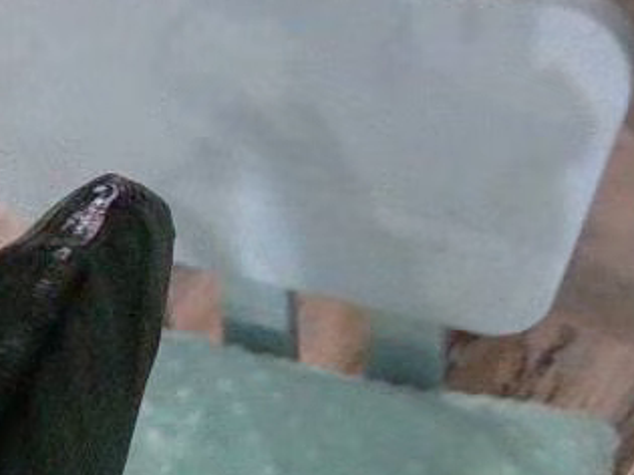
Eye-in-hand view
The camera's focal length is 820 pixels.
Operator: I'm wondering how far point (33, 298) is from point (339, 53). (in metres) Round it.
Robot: approximately 0.28 m
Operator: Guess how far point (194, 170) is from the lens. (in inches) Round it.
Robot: approximately 17 in
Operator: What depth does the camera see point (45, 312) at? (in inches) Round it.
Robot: approximately 3 in
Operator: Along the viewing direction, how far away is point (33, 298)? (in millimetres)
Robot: approximately 74 mm
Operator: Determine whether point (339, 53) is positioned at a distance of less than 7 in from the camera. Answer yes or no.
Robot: no
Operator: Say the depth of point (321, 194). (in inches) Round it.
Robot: approximately 16 in
